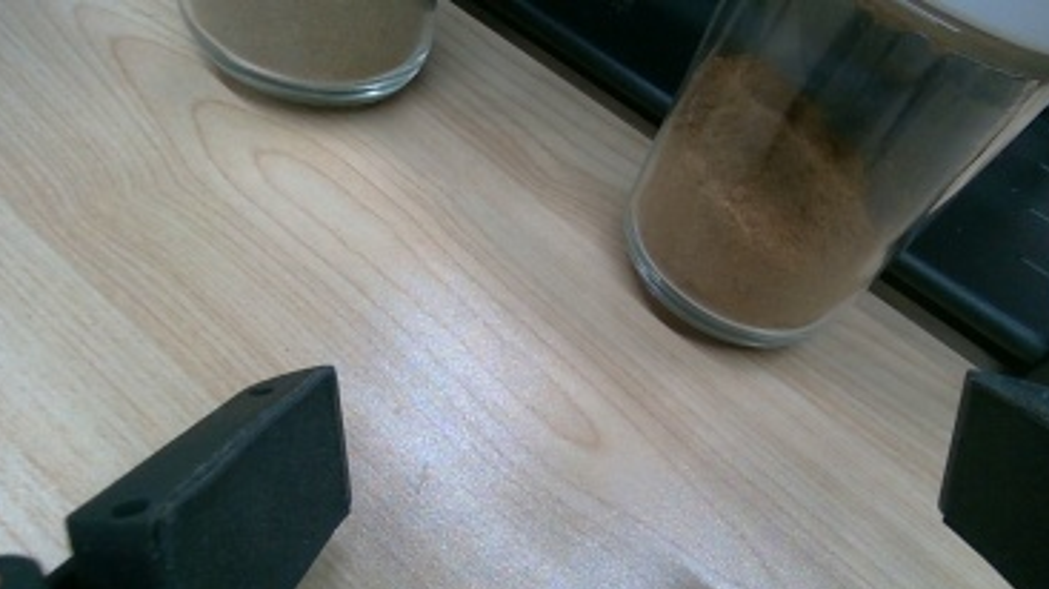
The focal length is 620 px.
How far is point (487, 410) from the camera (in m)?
0.12
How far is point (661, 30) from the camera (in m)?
0.23
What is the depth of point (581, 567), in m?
0.11
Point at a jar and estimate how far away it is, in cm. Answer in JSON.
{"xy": [318, 50], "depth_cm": 14.2}
